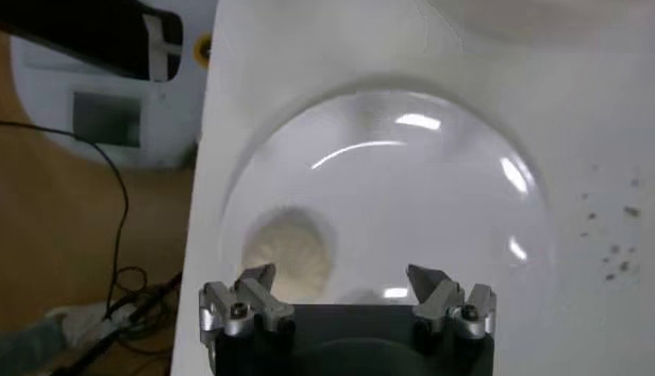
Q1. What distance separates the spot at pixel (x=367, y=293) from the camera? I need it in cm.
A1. 34.9 centimeters

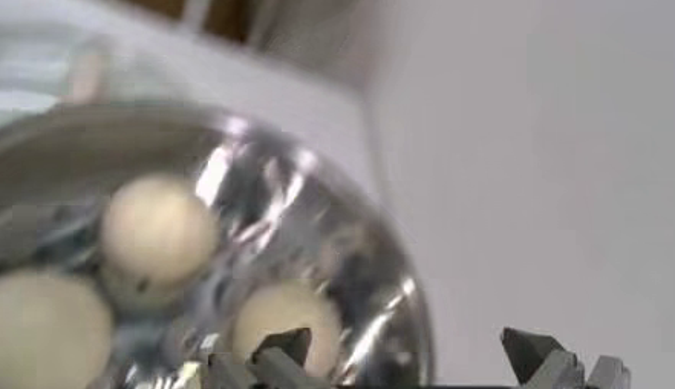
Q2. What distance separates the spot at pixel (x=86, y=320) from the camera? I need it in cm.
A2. 28.2 centimeters

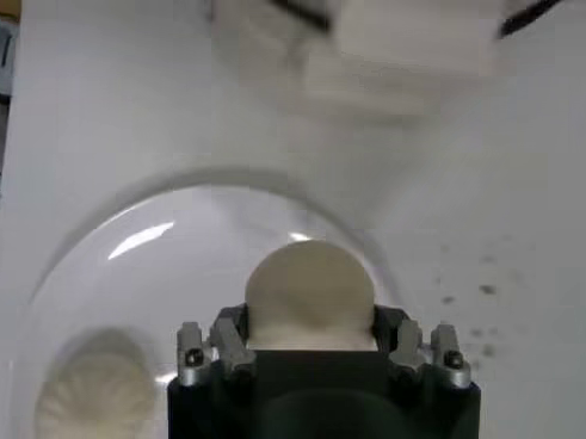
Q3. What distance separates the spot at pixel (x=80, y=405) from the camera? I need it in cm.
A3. 31.7 centimeters

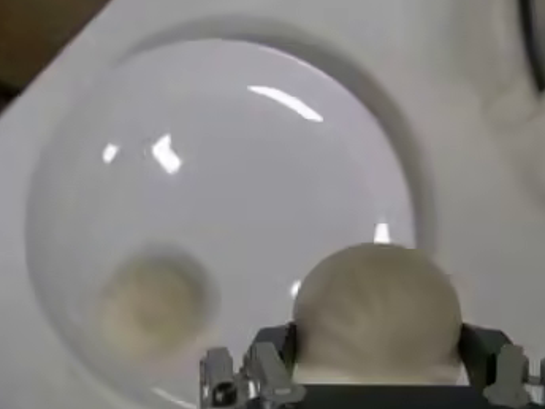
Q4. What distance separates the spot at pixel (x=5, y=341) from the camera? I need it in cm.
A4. 49.7 centimeters

